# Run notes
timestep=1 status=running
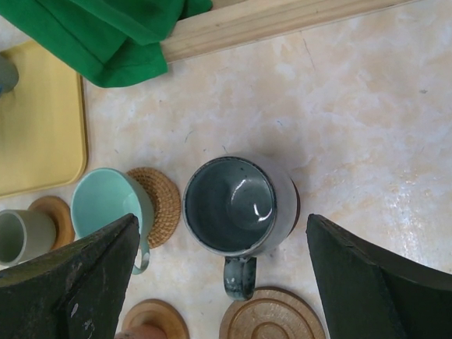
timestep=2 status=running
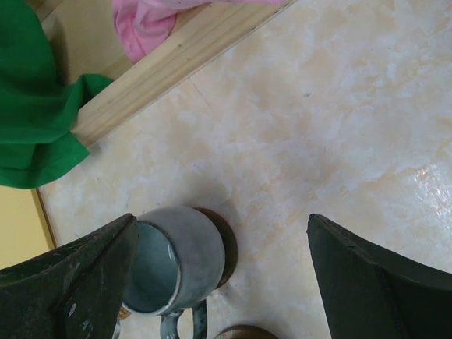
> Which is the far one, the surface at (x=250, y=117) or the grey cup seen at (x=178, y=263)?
Depth comparison of the surface at (x=250, y=117) and the grey cup seen at (x=178, y=263): the farther is the surface at (x=250, y=117).
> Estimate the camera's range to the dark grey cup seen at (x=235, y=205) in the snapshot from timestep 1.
From where the picture was taken, the dark grey cup seen at (x=235, y=205) in the snapshot from timestep 1 is about 32.4 centimeters away.
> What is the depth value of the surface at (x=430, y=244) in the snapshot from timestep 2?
The picture puts the surface at (x=430, y=244) in the snapshot from timestep 2 at a depth of 24.3 centimeters.
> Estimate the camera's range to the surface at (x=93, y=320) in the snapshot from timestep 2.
The picture puts the surface at (x=93, y=320) in the snapshot from timestep 2 at a depth of 9.7 centimeters.
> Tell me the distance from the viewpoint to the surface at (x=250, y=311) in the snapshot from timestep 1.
Looking through the camera, the surface at (x=250, y=311) in the snapshot from timestep 1 is about 31.2 centimeters away.
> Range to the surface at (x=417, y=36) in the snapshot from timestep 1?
Judging by eye, the surface at (x=417, y=36) in the snapshot from timestep 1 is 29.3 centimeters from the camera.
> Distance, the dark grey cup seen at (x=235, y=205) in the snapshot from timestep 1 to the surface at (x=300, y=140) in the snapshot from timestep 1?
The vector from the dark grey cup seen at (x=235, y=205) in the snapshot from timestep 1 to the surface at (x=300, y=140) in the snapshot from timestep 1 has a length of 9.7 centimeters.
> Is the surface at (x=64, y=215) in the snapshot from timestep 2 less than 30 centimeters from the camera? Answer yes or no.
No
